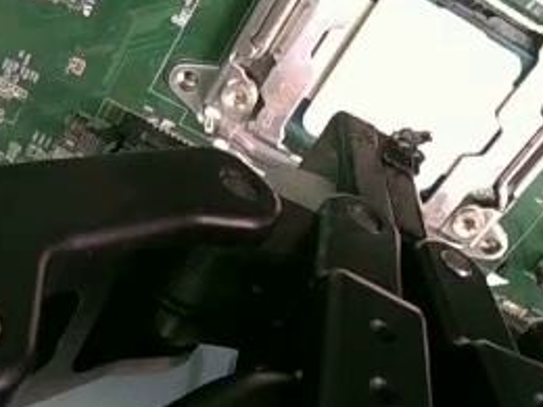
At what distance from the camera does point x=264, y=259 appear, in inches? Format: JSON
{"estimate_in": 4.3}
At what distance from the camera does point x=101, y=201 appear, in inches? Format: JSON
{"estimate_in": 3.7}
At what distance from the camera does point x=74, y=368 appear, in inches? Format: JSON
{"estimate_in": 3.8}
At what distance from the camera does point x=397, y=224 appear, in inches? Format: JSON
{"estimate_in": 5.2}
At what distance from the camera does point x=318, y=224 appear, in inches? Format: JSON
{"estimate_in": 4.6}
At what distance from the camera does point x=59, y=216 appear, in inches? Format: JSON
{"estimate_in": 3.5}
